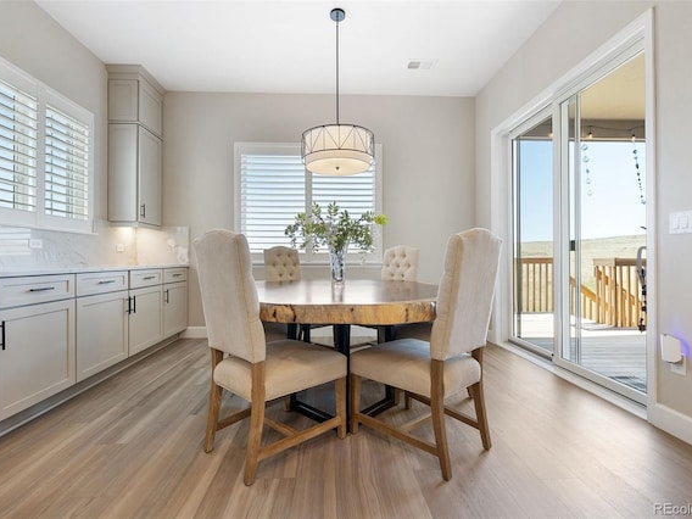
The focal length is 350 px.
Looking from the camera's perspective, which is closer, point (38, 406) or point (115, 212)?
point (38, 406)

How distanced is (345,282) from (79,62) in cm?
323

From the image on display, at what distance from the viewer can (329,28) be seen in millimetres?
2991

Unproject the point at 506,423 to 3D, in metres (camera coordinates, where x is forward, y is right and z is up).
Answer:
(2.00, 0.92, -0.94)

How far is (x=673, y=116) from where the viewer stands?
187 centimetres

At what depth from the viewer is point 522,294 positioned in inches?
149

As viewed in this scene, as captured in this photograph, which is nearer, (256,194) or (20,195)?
(20,195)

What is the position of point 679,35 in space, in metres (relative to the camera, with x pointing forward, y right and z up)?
(1.82, 1.73, 1.16)

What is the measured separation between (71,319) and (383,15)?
3.24 metres

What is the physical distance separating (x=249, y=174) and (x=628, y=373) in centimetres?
404

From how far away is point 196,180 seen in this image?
4.14 meters

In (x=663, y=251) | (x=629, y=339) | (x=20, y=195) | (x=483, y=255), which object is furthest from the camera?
(x=629, y=339)

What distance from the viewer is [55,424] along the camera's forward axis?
1990 millimetres

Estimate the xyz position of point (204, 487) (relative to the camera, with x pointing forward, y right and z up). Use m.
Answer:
(1.42, -0.58, -0.94)

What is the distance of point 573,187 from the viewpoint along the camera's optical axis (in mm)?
2811

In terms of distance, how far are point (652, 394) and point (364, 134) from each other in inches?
93.4

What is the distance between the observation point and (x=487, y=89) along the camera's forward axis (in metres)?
4.00

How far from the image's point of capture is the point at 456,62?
3.56m

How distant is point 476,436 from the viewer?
1.85 meters

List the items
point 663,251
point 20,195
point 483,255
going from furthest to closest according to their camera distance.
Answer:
point 20,195 → point 663,251 → point 483,255

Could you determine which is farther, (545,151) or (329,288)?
(545,151)

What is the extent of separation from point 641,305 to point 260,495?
3336 mm

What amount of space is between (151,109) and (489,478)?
4.50 m
